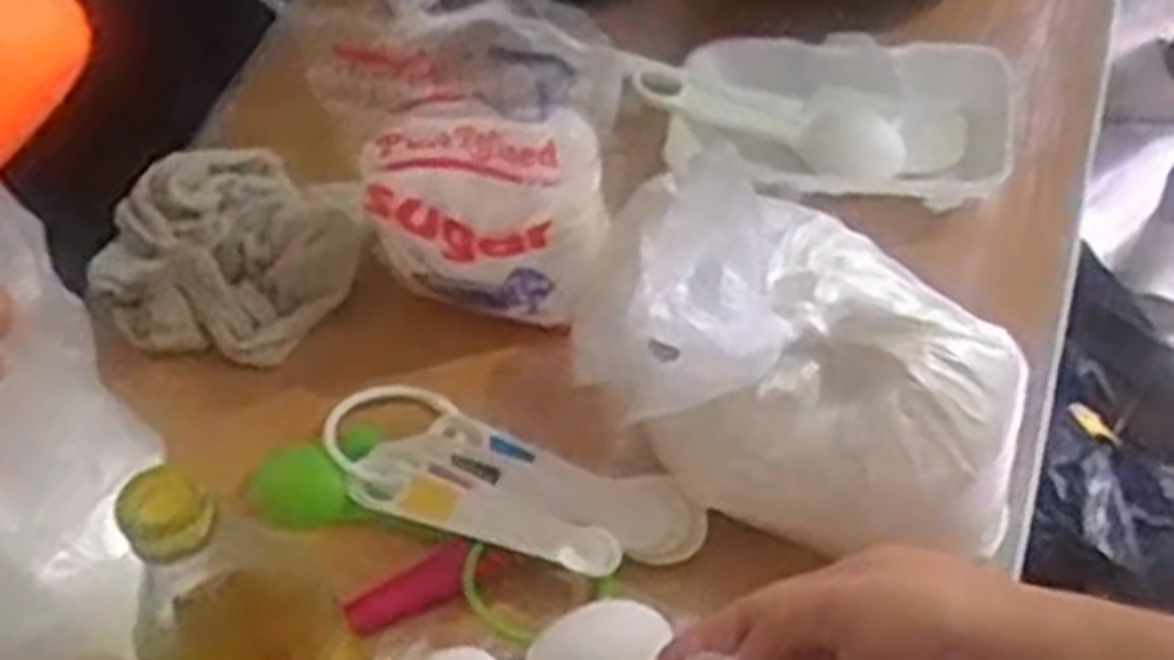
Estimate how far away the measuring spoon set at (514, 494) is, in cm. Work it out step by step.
Edge pixels: (324, 421), (694, 556)
True size: about 16.8 cm
Apparent size = sqrt((694 - 324)^2 + (556 - 421)^2) = 394 px
Focal length: about 1480 px
Distance from the camera = focal length * true size / apparent size = 1480 * 16.8 / 394 = 63.1 cm
